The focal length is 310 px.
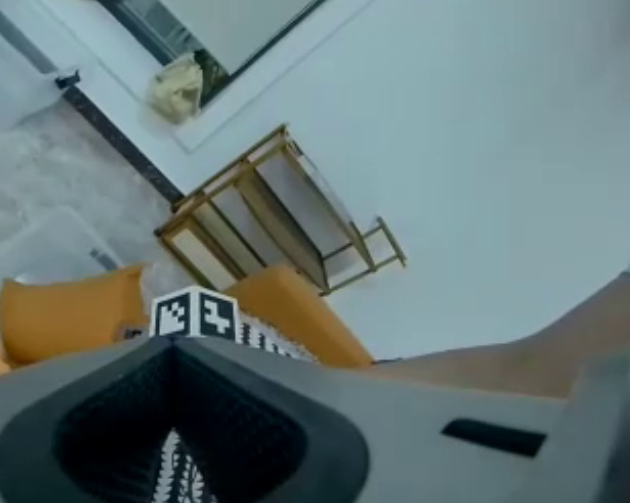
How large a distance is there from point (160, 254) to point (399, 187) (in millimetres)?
1126

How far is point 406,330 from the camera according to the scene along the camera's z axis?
4.557 feet

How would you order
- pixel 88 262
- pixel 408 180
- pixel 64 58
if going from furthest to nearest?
pixel 408 180
pixel 64 58
pixel 88 262

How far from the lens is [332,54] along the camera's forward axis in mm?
1101

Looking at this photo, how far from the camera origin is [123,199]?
110.2 centimetres

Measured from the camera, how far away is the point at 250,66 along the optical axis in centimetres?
108.6

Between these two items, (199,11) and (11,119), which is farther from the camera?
(199,11)

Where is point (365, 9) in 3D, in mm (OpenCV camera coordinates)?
(265, -886, 1018)

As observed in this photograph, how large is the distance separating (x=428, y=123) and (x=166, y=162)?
1.187 metres

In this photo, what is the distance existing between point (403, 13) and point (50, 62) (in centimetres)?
151.4

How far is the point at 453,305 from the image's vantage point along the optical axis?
1336 millimetres

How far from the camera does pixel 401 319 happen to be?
1.427 meters

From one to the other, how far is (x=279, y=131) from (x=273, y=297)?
0.700m

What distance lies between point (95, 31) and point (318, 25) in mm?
954

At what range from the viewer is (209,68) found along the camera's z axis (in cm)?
120.0

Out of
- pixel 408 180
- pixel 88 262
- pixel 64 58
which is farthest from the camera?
pixel 408 180

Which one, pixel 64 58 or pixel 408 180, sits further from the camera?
pixel 408 180

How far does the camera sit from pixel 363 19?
104.1 cm

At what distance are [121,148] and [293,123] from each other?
0.810m

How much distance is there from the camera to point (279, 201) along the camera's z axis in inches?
56.21

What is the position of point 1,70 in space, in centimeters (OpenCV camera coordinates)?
(-96.2, -56.9, 51.9)

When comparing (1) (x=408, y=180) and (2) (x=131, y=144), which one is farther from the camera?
(1) (x=408, y=180)

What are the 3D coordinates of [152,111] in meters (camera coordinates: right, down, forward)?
(-0.661, -0.597, 1.092)
